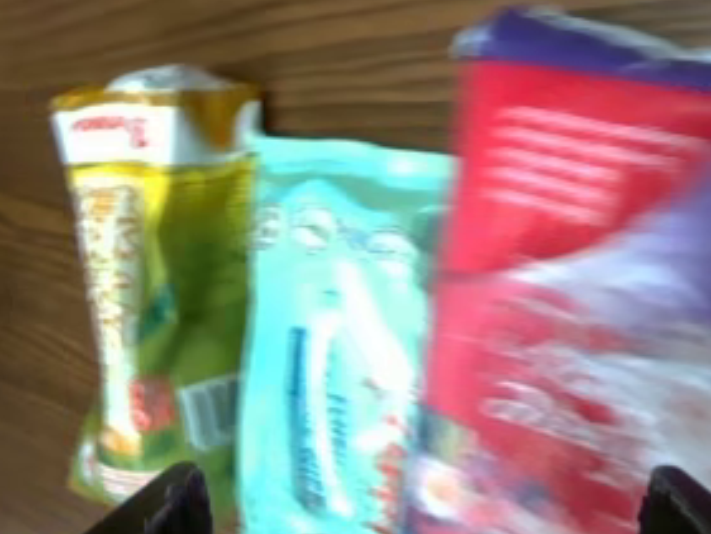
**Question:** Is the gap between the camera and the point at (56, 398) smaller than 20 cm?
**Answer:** no

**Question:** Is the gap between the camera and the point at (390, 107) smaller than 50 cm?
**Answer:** yes

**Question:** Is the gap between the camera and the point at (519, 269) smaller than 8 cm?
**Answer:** no

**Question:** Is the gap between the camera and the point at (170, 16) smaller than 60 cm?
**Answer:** yes

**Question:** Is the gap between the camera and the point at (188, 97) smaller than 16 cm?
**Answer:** no

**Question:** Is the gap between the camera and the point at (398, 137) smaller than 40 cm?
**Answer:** yes

